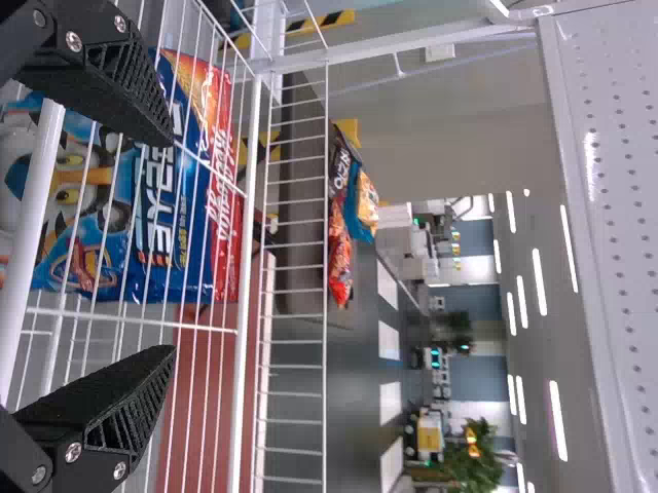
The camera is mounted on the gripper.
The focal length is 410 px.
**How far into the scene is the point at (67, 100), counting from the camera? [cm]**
12.4 cm

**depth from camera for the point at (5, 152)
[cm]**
39.9 cm

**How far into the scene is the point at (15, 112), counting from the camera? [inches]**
16.5 in

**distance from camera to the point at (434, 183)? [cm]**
203.4 cm

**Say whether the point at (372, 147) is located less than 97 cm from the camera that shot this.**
no

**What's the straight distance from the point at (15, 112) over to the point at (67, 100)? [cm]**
39.6 cm

